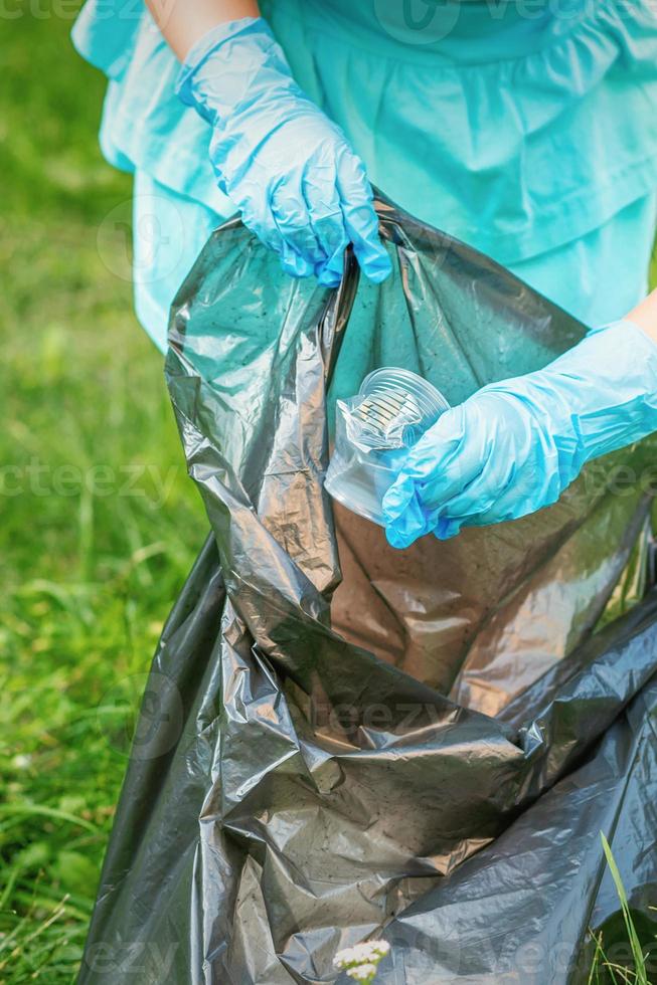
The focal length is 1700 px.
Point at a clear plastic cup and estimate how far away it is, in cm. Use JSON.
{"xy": [379, 436], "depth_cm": 96.2}
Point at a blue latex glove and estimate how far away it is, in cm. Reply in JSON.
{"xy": [281, 155], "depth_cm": 100.0}
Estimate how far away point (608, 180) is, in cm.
109.7
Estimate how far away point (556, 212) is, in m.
1.096
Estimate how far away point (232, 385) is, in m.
1.011
